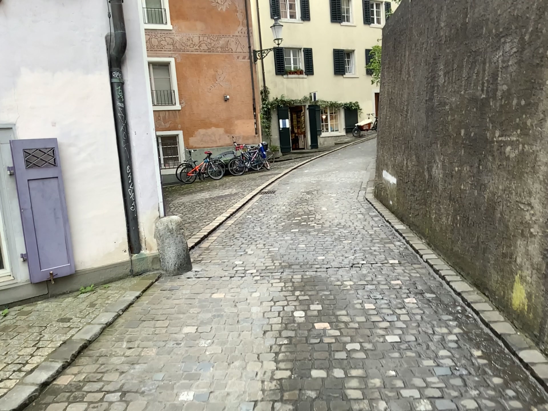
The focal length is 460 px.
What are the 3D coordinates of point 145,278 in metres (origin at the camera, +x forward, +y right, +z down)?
(4.19, -1.14, 0.67)

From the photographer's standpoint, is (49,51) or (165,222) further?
(165,222)

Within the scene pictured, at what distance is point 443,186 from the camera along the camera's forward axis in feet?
14.3

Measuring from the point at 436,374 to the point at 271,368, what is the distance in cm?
93

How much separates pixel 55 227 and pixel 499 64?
3649 millimetres

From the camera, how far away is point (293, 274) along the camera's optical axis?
14.0 feet

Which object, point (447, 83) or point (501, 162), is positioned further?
point (447, 83)

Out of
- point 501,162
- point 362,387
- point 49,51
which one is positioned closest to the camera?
point 362,387

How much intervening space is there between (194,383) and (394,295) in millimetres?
1800

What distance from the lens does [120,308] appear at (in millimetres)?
3561

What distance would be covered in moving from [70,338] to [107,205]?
1.39 meters

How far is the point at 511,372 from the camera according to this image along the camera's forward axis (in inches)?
98.9

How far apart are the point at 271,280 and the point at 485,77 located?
242 cm

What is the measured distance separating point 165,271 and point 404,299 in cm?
219

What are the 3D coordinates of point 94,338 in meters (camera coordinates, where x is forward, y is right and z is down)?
(3.09, -1.19, 0.90)

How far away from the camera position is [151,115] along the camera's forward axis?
439 cm

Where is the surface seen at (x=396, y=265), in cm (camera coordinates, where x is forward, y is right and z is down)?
(438, 122, 57)

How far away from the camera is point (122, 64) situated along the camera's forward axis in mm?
4195

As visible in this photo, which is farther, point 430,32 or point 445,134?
point 430,32

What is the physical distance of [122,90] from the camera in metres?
4.22

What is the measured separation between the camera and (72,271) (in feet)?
12.9

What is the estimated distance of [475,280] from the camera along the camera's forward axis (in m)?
3.59

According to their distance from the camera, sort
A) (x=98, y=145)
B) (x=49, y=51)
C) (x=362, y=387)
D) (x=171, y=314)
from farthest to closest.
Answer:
(x=98, y=145)
(x=49, y=51)
(x=171, y=314)
(x=362, y=387)
